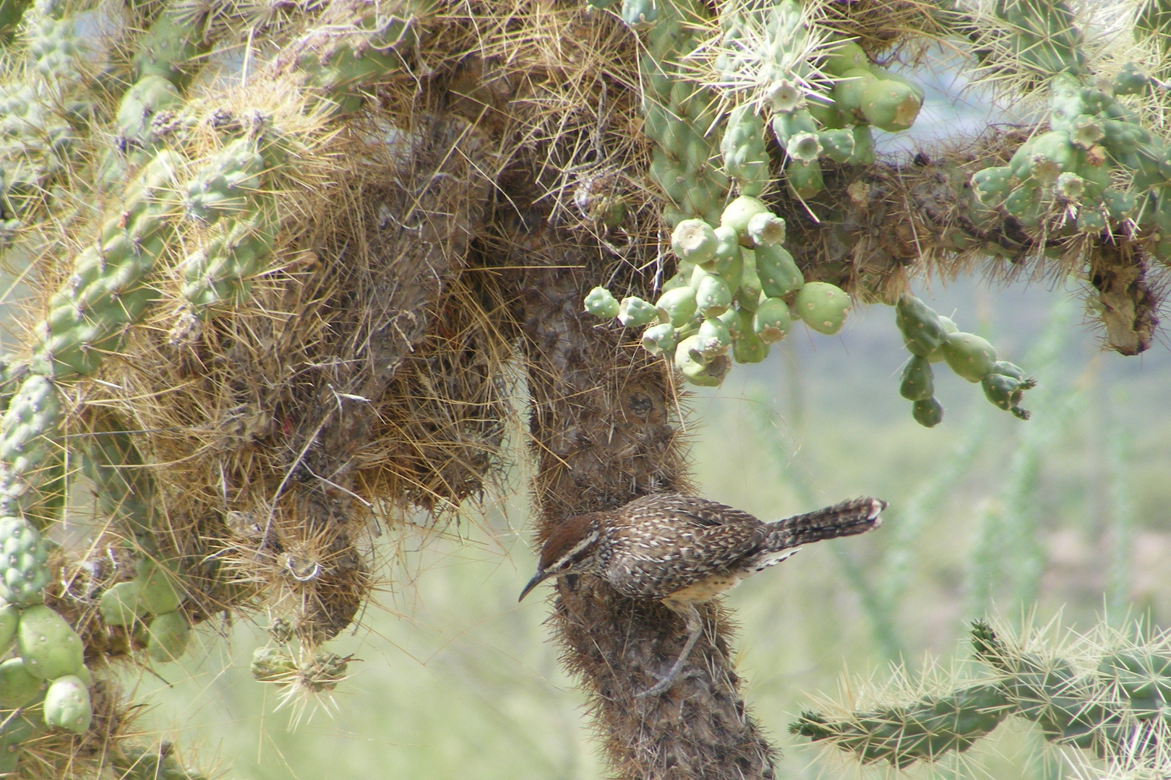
1. how far away is the cactus wren from the camera in this shot
Answer in cm.
Approx. 57.7 centimeters
2. how far away is the green cactus fruit at x=745, y=150 from the camera in this shot
Answer in cm.
Approx. 48.0 centimeters
3. Please, the length of the green cactus fruit at x=745, y=150, in cm?
Approx. 4.0 centimeters
4. the green cactus fruit at x=745, y=150, width
Answer in cm.
Approx. 2.0 centimeters
